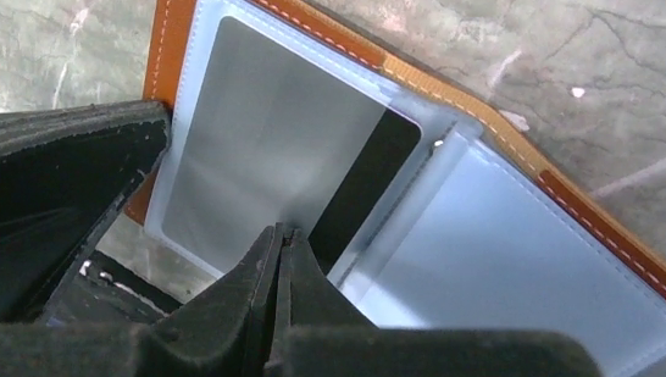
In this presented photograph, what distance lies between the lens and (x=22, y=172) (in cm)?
12.0

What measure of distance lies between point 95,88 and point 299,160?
75 millimetres

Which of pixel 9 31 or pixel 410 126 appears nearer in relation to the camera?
pixel 410 126

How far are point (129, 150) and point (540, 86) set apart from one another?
0.104 m

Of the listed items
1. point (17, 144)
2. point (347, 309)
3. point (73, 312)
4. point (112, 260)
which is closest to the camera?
point (347, 309)

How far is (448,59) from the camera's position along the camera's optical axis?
119mm

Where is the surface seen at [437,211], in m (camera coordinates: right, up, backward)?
(0.025, -0.005, -0.129)

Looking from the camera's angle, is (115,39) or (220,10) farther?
(115,39)

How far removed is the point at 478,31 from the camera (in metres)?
0.113

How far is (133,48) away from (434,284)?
10.6 centimetres

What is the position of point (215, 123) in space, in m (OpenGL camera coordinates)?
(-0.032, 0.018, -0.141)

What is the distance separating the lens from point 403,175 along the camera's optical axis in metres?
0.129

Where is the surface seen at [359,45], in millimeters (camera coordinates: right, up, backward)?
(6, 32, -118)

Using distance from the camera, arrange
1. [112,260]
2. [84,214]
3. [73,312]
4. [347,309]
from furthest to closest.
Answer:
[73,312] → [112,260] → [84,214] → [347,309]

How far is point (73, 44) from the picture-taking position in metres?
0.155

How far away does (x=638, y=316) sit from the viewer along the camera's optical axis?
12.6cm

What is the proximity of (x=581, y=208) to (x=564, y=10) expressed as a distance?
4.3 centimetres

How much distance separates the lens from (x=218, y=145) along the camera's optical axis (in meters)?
0.145

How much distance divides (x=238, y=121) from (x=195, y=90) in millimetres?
14

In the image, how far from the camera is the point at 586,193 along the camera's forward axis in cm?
12.5

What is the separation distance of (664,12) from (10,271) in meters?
0.155

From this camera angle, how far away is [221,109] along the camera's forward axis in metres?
0.138

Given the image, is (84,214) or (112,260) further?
(112,260)
